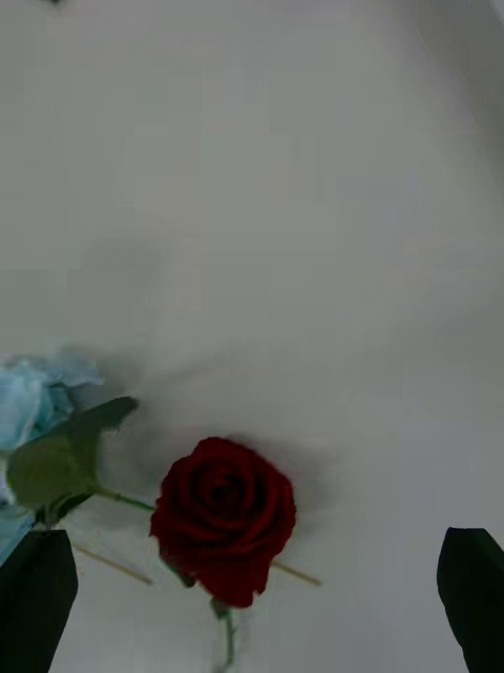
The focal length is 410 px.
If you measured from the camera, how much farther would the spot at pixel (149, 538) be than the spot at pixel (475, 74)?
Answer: Seen from the camera, the spot at pixel (149, 538) lies further off than the spot at pixel (475, 74) by about 17.0 centimeters.
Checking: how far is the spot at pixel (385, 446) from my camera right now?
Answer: The distance between the camera and the spot at pixel (385, 446) comes out to 25.2 centimeters.
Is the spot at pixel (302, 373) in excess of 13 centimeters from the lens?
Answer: Yes
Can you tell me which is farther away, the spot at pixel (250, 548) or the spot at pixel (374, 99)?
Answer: Between the spot at pixel (250, 548) and the spot at pixel (374, 99), the greater distance from the camera belongs to the spot at pixel (250, 548).
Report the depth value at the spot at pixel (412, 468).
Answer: From the viewpoint of this photo, the spot at pixel (412, 468) is 25.6 centimeters away.
